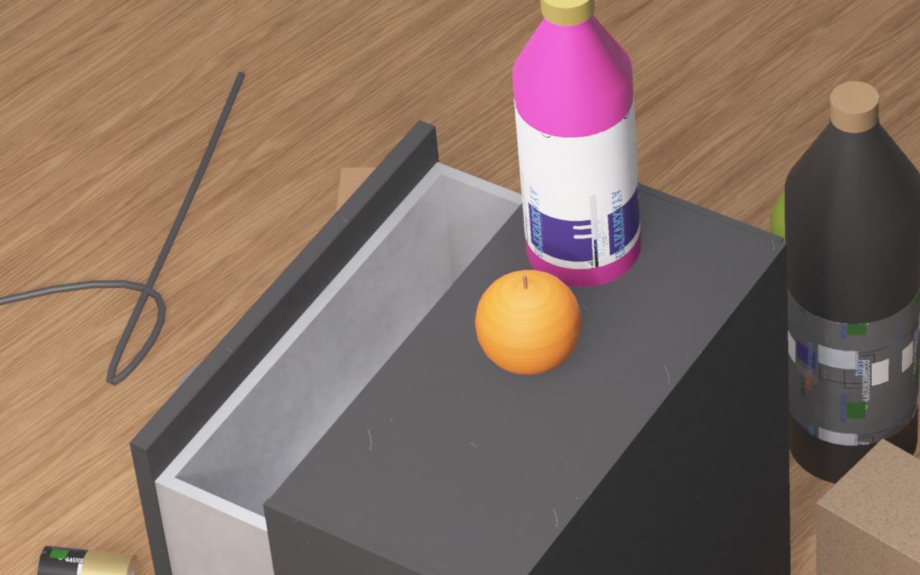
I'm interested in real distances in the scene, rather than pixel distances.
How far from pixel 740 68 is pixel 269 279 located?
400 millimetres

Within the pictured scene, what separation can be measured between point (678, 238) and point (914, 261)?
0.782 ft

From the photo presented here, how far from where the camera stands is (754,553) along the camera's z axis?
2.351 m

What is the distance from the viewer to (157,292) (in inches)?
105.74

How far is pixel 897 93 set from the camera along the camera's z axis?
109.72 inches

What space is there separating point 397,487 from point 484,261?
182mm

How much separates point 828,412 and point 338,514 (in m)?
0.497

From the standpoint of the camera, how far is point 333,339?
2.279 meters

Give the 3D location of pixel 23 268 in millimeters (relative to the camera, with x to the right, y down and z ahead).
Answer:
(-315, -14, 2721)

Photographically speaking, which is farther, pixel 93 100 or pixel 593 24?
pixel 93 100

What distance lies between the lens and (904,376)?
8.080ft

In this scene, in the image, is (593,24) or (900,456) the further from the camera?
(900,456)

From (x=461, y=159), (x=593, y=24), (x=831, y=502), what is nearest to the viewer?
(x=593, y=24)

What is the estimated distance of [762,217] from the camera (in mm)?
2705

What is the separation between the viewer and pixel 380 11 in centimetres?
289.3

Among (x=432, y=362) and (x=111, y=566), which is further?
(x=111, y=566)

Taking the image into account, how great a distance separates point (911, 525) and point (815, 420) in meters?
0.126

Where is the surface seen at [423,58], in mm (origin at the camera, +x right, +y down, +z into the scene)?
(-27, -173, 2851)

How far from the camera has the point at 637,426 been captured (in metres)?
2.118

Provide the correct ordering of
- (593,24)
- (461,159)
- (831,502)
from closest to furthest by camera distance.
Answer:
(593,24), (831,502), (461,159)

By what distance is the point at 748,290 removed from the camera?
7.177ft

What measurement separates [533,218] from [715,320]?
0.120 metres

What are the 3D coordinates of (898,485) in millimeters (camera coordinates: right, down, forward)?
(281, 127, 2416)
